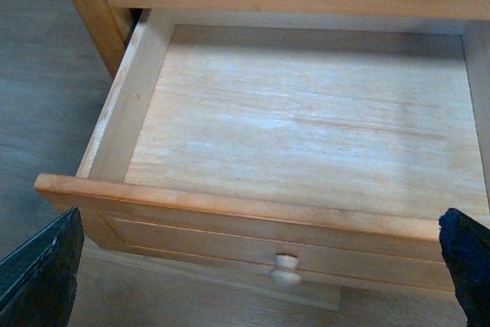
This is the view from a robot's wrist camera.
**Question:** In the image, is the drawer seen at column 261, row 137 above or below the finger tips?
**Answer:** above

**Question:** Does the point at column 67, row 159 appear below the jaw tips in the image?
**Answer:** no

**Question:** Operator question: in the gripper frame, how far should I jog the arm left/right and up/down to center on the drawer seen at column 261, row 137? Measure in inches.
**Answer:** 1.4 in right, 6.4 in down

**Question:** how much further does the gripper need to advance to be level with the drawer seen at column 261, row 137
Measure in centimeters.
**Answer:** 29.4 cm

